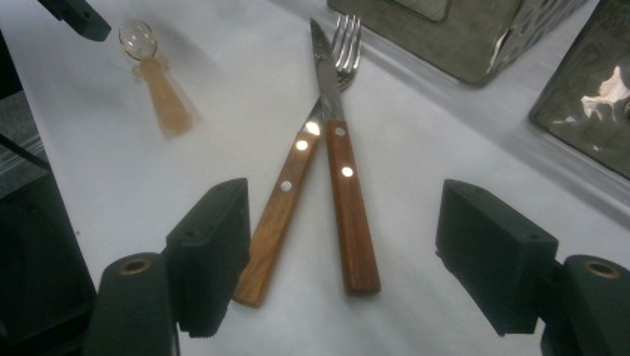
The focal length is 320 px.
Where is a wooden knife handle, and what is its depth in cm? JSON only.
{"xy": [361, 279], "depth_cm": 14.2}
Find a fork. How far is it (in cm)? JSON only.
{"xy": [268, 241], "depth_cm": 15.7}
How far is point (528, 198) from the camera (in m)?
0.16
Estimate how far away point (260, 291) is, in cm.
14.8
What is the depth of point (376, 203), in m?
0.17
